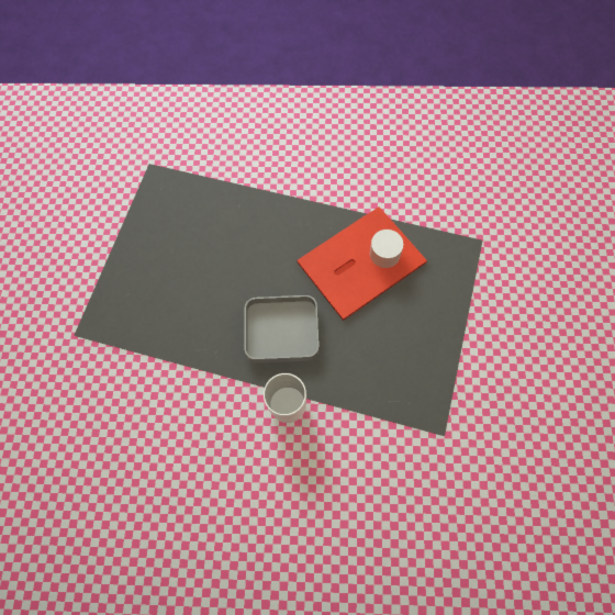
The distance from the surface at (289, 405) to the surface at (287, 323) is 0.13 metres.
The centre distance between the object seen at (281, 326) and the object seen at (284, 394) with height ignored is 0.11 metres.
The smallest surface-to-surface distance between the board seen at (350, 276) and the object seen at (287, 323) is 0.02 metres.
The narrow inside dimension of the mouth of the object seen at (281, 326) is 0.09 metres.
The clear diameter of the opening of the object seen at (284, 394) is 0.05 metres.
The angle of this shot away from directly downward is 21 deg.
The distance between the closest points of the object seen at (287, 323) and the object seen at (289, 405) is 0.04 metres.
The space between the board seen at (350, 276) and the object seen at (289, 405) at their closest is 0.12 metres.
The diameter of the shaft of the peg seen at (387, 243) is 0.05 metres.
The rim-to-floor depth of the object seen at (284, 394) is 0.07 metres.
